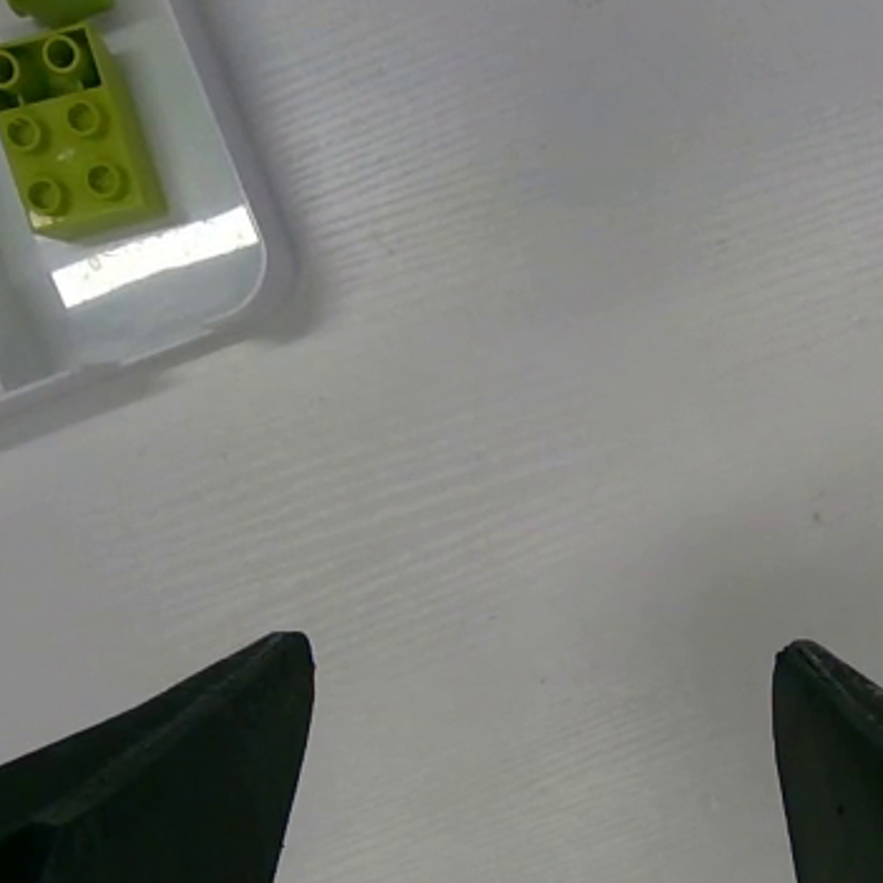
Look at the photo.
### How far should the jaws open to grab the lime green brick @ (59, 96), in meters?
Somewhere near 0.034 m.

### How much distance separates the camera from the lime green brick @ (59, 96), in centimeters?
Close to 25.8 cm.

